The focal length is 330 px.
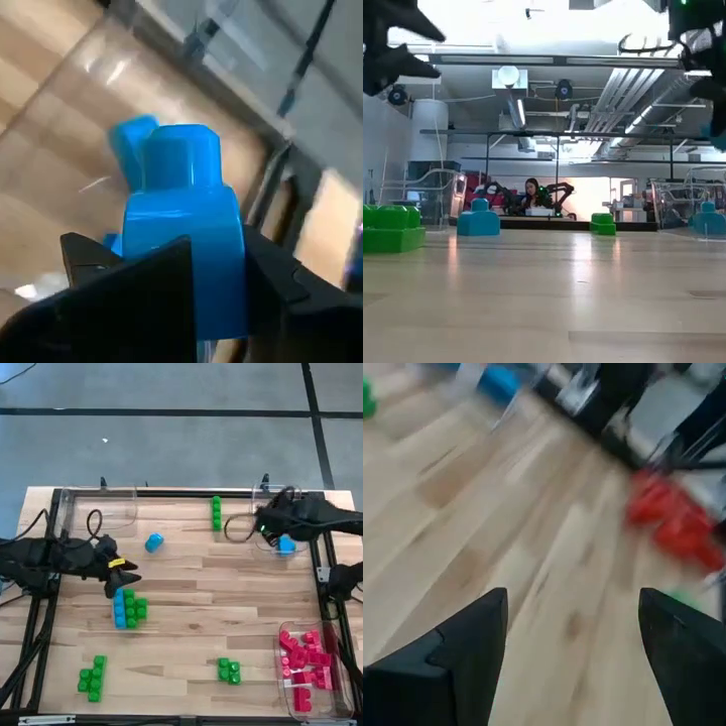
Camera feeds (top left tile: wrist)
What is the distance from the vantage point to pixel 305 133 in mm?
1699

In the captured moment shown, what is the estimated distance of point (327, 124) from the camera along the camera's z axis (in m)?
1.803

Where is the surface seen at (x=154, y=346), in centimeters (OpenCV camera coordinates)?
(-0.6, 3.6, 7.1)

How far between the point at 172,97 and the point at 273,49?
1.538m

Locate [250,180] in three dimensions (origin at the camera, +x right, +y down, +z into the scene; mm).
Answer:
(79, -1, 366)

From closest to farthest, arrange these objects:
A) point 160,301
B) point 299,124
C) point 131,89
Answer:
point 160,301 → point 131,89 → point 299,124

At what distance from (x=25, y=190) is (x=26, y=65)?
3.96 inches

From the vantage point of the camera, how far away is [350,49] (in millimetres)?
2011

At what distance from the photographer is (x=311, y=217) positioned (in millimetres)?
390

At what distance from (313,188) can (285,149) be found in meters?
0.062

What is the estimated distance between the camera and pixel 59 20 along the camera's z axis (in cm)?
29.0

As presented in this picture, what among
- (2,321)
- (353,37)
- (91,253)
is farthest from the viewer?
(353,37)

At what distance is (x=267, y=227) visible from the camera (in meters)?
0.367

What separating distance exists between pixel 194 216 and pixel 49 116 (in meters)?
0.223

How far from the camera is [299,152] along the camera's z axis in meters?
0.381

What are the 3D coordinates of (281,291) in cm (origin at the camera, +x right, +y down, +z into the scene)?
(2.1, 2.3, 6.7)

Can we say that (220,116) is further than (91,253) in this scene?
Yes

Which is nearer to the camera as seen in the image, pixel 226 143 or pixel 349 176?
pixel 226 143

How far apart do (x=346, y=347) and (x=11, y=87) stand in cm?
28.8

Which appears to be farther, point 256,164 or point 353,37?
point 353,37

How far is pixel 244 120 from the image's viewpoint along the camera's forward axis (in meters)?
0.363

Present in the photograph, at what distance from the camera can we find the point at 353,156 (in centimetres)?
187.9

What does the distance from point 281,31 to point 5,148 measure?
1779mm
